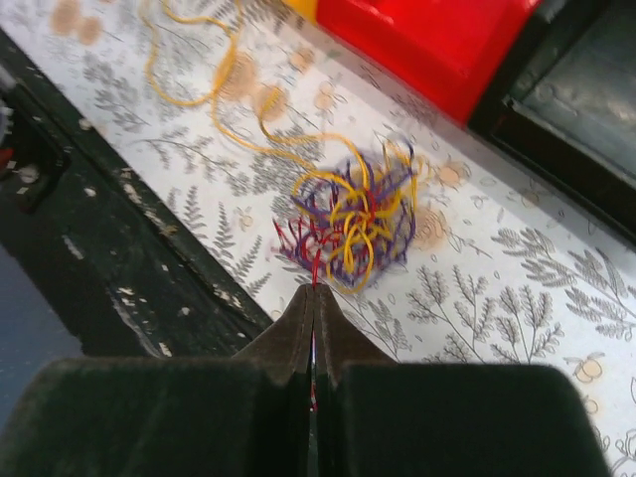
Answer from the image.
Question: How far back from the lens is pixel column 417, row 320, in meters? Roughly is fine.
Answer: The depth is 0.24 meters.

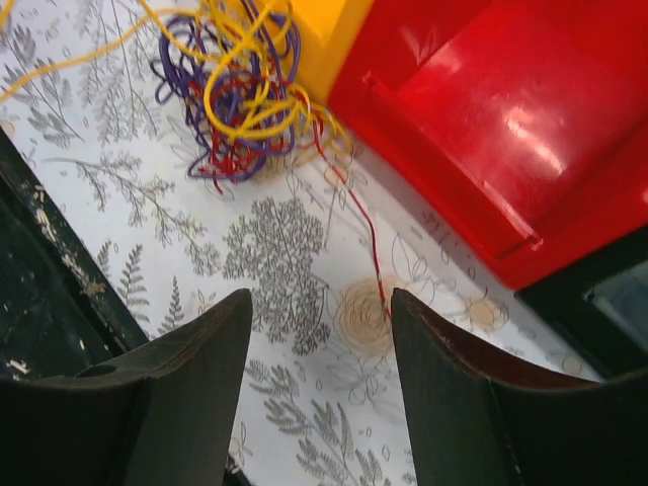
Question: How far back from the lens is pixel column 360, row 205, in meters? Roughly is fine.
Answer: The depth is 0.21 meters.

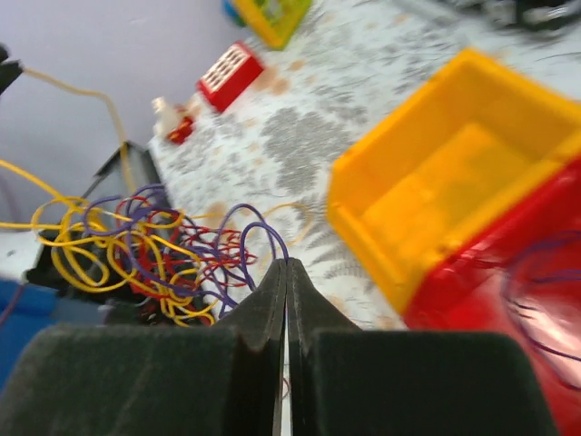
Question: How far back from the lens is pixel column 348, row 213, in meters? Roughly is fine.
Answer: The depth is 0.32 meters.

